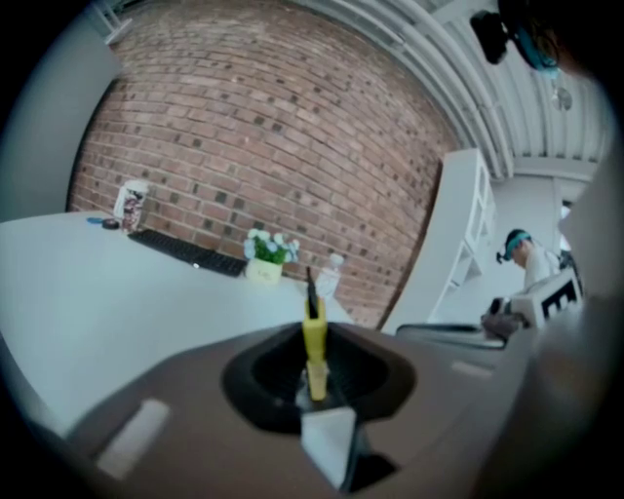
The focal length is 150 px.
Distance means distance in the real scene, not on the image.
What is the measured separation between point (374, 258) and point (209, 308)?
2.526ft

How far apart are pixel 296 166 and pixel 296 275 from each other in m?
0.47

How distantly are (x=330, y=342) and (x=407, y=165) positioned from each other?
3.281 feet

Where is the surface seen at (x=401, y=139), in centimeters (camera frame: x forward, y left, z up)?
(65.8, -51.5, 64.7)

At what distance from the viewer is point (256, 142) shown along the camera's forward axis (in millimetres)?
473

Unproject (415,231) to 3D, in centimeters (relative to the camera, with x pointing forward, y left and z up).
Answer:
(84.6, -67.7, 12.6)

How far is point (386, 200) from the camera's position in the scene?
28.15 inches

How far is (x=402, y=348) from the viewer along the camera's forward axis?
5.3cm

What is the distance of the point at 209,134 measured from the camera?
0.41 m

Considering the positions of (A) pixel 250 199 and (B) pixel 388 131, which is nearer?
(A) pixel 250 199

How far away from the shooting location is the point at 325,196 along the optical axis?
0.61 metres

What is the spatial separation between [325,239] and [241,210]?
1.221 feet

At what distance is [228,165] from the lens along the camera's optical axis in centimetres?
46.4

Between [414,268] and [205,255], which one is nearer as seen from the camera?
[205,255]

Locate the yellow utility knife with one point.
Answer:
(315, 335)

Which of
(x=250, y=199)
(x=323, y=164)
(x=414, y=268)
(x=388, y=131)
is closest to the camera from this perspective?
(x=250, y=199)

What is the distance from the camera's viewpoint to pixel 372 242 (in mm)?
748

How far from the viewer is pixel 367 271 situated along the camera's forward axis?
0.78 m
